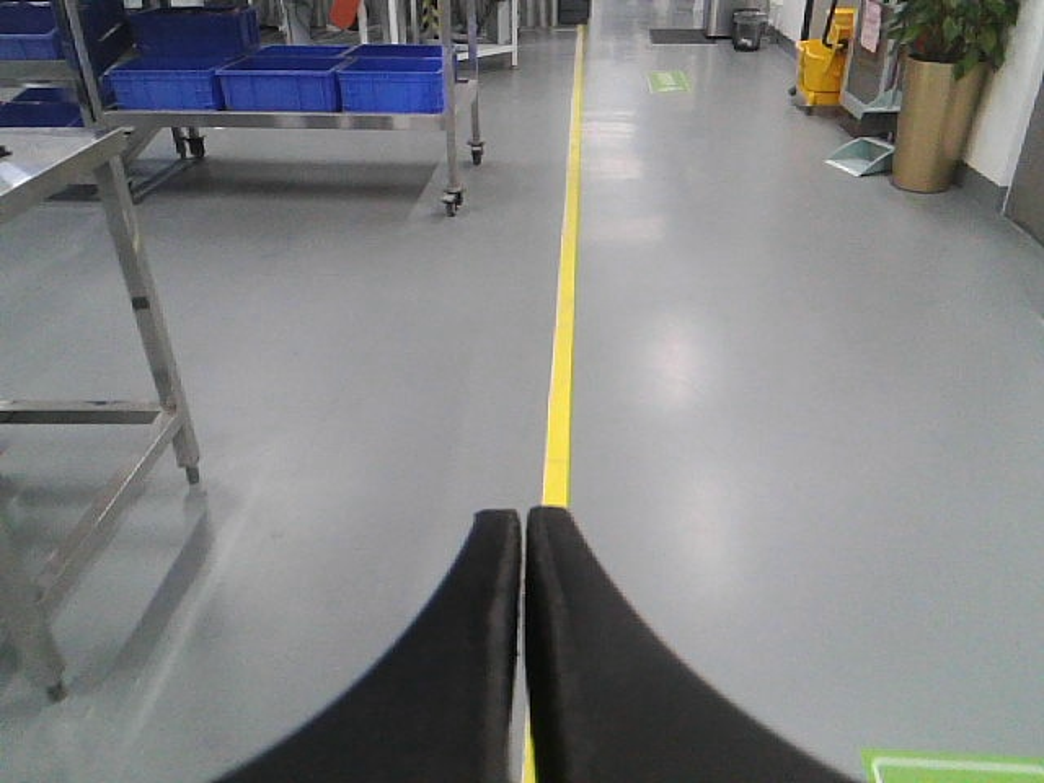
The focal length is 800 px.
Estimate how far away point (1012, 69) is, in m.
3.11
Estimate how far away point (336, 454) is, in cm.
187.4
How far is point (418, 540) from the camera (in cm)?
161.9
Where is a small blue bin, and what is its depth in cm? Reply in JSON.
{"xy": [397, 85], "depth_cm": 314.4}
